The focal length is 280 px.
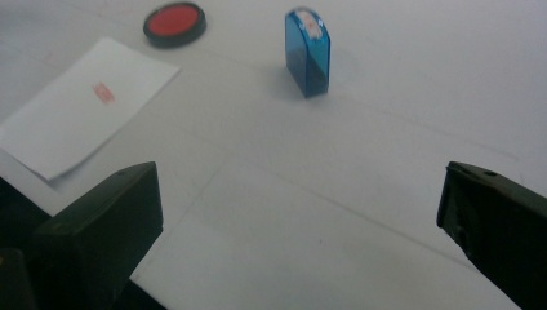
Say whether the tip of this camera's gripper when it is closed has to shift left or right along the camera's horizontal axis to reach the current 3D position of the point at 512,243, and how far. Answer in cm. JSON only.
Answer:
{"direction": "right", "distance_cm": 4.8}

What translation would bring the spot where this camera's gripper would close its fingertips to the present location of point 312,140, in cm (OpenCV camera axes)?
(2.2, -1.8, 10.8)

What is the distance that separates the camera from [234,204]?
19.8 cm

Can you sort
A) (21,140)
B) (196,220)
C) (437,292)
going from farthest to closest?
(21,140)
(196,220)
(437,292)

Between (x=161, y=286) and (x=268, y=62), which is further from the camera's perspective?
(x=268, y=62)

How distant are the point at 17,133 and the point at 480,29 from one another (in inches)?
17.69

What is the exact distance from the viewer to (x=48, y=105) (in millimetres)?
268

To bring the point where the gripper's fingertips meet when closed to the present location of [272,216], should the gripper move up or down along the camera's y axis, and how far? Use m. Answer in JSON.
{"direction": "down", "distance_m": 0.035}

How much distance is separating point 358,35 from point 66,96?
0.30 metres

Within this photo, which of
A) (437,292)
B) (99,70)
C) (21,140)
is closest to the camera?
(437,292)

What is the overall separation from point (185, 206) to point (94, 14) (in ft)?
1.02

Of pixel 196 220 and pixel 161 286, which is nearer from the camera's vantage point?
pixel 161 286

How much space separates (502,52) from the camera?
0.837ft

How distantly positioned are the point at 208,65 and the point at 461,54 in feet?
0.79

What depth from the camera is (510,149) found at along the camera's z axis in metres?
0.20

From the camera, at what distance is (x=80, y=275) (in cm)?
5.7

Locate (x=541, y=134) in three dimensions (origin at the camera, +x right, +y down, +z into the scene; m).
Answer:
(0.198, -0.014, 0.206)

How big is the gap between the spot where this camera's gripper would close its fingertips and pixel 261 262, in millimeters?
89

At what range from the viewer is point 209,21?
32.4cm

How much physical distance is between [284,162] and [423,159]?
0.333 ft

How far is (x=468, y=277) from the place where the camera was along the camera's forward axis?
161mm

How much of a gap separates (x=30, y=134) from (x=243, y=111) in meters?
0.19

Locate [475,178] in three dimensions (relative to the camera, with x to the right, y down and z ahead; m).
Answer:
(0.055, 0.007, 0.076)

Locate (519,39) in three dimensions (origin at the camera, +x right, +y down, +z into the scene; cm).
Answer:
(23.1, -10.8, 26.2)

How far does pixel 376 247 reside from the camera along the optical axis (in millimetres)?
174

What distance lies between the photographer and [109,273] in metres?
0.06

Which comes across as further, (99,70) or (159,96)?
(99,70)
